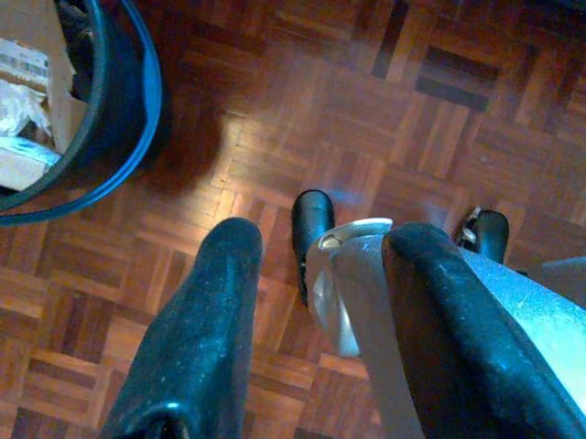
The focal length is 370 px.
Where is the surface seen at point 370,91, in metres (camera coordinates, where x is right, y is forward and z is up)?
(0.125, 0.622, 0.207)

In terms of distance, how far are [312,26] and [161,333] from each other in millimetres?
645

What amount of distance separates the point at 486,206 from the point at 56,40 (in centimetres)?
66.7

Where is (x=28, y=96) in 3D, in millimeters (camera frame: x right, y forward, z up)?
(-360, 501, 161)

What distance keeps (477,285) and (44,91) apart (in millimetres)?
593

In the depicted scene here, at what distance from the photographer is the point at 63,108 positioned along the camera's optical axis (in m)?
0.445

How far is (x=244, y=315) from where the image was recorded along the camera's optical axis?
6.9cm

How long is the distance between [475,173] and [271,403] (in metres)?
0.550

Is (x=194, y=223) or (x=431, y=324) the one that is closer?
(x=431, y=324)

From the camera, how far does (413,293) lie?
8.0 centimetres

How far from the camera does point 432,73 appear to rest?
2.031 ft

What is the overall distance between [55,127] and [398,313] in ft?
1.787

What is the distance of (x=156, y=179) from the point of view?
64.1 centimetres

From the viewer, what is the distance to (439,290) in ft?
0.226

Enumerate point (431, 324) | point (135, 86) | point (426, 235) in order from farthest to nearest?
point (135, 86) → point (426, 235) → point (431, 324)

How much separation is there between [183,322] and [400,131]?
0.621 meters

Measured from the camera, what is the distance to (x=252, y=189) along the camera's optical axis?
0.644 meters

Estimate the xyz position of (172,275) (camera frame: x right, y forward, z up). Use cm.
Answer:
(-21.7, 65.8, -10.6)

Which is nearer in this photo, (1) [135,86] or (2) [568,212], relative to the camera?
(1) [135,86]

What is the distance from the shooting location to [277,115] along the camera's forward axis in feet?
2.091

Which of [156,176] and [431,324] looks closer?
[431,324]

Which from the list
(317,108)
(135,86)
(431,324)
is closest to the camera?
(431,324)

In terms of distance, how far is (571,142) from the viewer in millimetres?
635
